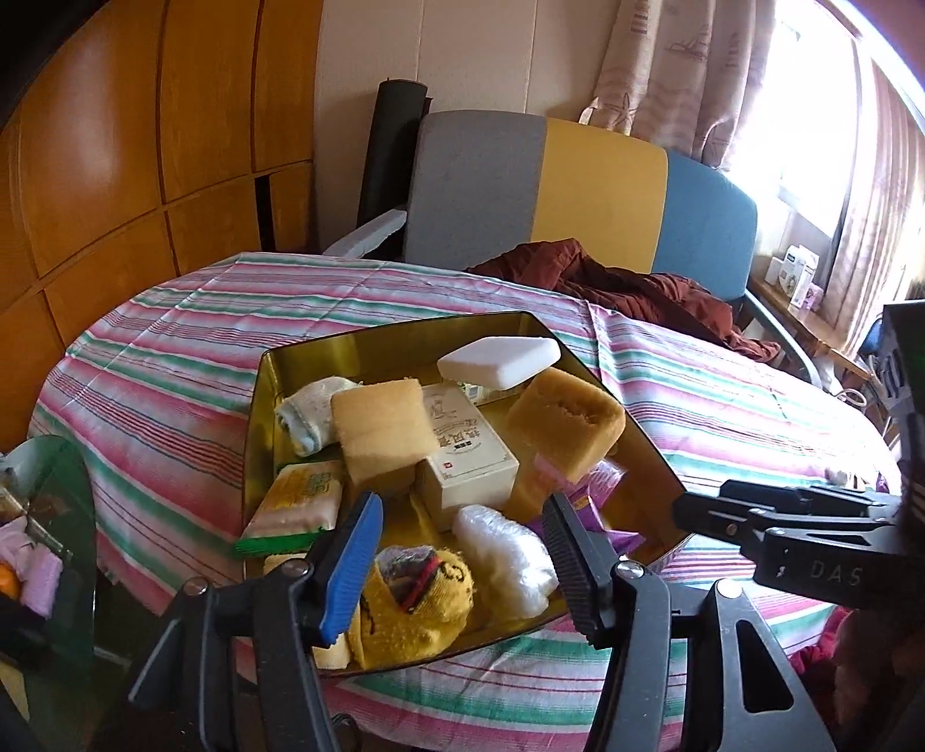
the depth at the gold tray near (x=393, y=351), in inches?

13.8 in

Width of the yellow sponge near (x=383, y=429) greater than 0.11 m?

no

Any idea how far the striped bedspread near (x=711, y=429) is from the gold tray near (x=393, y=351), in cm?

36.7 cm

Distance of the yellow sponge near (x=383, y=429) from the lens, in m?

0.200 m

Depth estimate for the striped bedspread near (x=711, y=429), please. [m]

0.337 m

